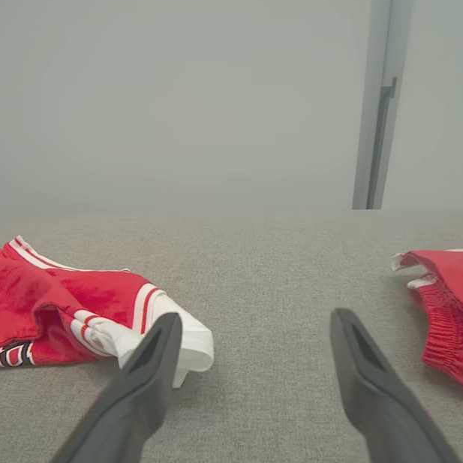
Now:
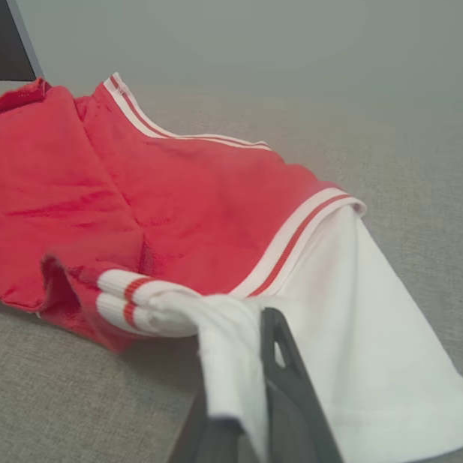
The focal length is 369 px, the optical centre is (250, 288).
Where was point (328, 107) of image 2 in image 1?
[193, 219]
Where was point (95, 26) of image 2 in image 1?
[4, 168]
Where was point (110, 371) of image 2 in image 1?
[68, 388]
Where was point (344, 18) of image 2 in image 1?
[206, 151]
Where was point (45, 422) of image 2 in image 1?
[31, 421]
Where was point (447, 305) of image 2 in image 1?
[254, 320]
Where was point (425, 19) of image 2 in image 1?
[260, 148]
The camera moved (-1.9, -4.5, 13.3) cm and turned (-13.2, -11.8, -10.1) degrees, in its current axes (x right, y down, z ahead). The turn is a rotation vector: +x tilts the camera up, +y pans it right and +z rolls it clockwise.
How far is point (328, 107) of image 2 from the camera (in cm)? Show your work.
In image 1: (193, 219)
Lens distortion: small
With the camera's turn undone = (193, 219) rotated by (13.2, 11.8, 10.1) degrees = (290, 123)
Parallax in x = 290 - 328 = -38 px
Pixels from centre = 290 - 250 = 40 px
Depth = (focal length * move right - pixels from centre * move ahead) / parallax = (369 * (-1.9) - 40 * 13.3) / (-38) = (-701.1 - 532) / (-38) = -1233.1 / (-38) = 32.4 cm
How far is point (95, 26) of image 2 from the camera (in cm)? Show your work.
In image 1: (4, 168)
Lens distortion: too large to triangulate
Depth by eye ≈ 69.5 cm
